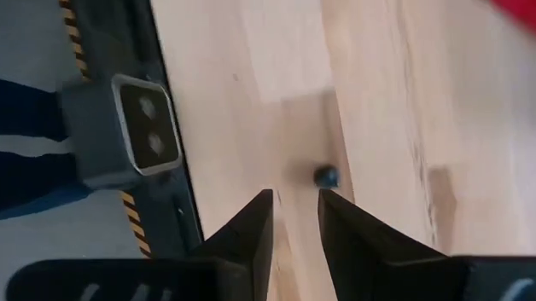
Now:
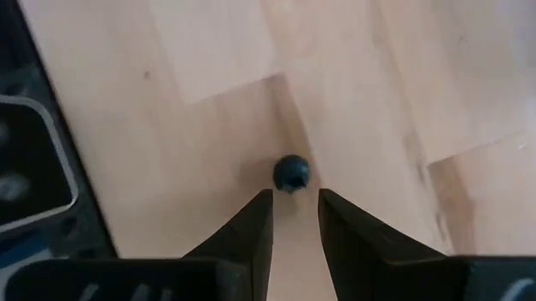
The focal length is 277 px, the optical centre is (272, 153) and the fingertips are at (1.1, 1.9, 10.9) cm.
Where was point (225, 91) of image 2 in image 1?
[291, 97]
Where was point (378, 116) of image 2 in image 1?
[397, 132]
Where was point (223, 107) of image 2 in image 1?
[288, 110]
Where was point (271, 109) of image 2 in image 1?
[322, 121]
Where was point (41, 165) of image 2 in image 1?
[165, 132]
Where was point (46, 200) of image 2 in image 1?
[166, 155]
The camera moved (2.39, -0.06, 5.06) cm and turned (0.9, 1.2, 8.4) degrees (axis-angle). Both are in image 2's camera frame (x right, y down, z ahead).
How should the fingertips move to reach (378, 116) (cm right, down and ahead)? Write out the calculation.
Same point in image 1: (397, 132)
Lens distortion: small, but the point shifts too little to triangulate reliably
Estimated depth ~ 11.0 cm
Right of the camera = (x - centre x) * depth / focal length = (378 - 272) * 11.0 / 277 = 4.2 cm
Down from the camera = (y - centre y) * depth / focal length = (116 - 153) * 11.0 / 277 = -1.5 cm
From the fingertips = (right, down, depth) - fingertips = (4.2, -1.5, 11.0) - (1.1, 1.9, 10.9) = (3.1, -3.4, 0.1) cm
Between the fingers? no
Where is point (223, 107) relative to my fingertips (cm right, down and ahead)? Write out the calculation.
Same point in image 1: (288, 110)
Lens distortion: small
Without the rotation = (288, 110) rotated by (-0.9, -1.2, -8.4) degrees = (276, 113)
Disparity in x = 276 - 223 = 53 px
Pixels from centre = 276 - 272 = 4 px
Depth = (focal length * move right - pixels from centre * move ahead) / disparity = (277 * 2.39 - 4 * 5.06) / 53 = (662.03 - 20.24) / 53 = 641.79 / 53 = 12.1 cm
Right of the camera = (x - centre x) * depth / focal length = (223 - 272) * 12.1 / 277 = -2.1 cm
Down from the camera = (y - centre y) * depth / focal length = (107 - 153) * 12.1 / 277 = -2.0 cm
From the fingertips = (right, down, depth) - fingertips = (-2.1, -2.0, 12.1) - (1.1, 1.9, 10.9) = (-3.2, -3.9, 1.2) cm
Between the fingers? no
